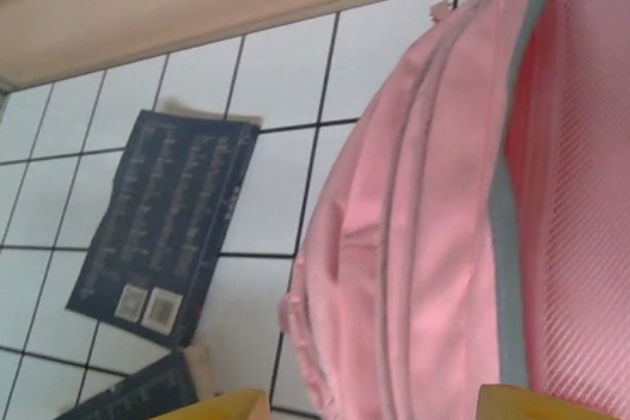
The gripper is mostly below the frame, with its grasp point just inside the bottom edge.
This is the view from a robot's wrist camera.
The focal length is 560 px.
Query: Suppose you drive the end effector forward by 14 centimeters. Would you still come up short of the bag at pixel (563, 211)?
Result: No
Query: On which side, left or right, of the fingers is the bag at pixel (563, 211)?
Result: right
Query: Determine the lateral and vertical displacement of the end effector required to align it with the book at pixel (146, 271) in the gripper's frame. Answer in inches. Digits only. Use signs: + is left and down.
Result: (6.9, 6.6)
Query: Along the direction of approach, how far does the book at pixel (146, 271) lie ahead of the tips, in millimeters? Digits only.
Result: 306
